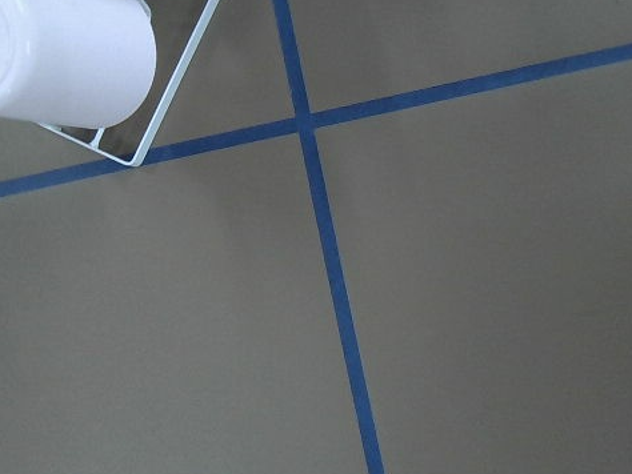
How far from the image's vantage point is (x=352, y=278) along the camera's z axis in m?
0.39

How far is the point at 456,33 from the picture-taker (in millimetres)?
385

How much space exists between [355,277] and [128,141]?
0.553 feet

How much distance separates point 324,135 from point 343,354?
139 mm

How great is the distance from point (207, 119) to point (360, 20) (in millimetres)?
115

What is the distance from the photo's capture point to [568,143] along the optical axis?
383mm

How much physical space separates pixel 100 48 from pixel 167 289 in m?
0.17

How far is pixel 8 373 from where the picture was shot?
40.4 cm

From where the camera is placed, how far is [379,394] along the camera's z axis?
15.44 inches

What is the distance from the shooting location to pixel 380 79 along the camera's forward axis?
0.39m

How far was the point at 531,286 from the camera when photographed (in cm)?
38.6

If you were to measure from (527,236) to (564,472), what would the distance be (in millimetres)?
148

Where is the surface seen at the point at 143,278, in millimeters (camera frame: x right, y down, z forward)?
(-110, 27, 398)

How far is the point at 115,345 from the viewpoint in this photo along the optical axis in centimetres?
40.0

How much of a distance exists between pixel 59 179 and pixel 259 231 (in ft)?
0.44

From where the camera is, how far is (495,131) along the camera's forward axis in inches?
15.16

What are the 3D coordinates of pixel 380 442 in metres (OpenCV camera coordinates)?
(0.041, 0.129, 0.393)

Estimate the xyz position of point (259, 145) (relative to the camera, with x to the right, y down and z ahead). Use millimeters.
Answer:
(-36, -58, 393)
